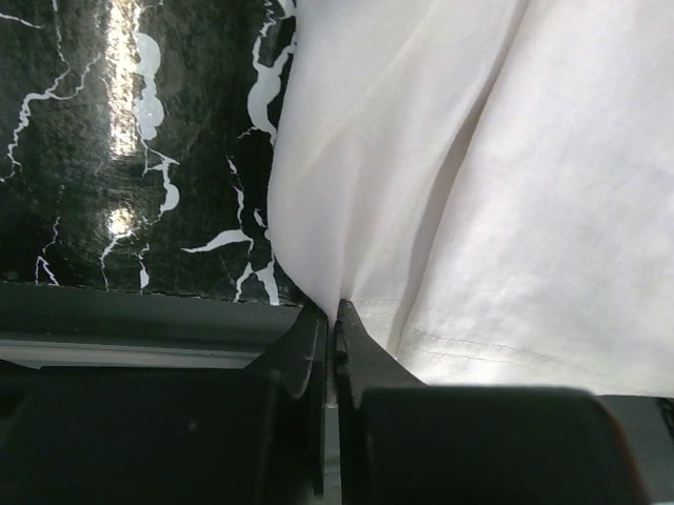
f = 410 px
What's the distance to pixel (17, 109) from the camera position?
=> about 11.2 centimetres
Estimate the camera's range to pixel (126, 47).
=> about 11.1 centimetres
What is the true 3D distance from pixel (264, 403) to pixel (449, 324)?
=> about 12.3 centimetres
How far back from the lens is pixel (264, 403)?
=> about 3.6 centimetres
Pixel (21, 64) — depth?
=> about 10.8 centimetres
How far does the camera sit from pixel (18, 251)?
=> about 13.1 centimetres
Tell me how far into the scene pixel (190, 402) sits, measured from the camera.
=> about 3.4 centimetres
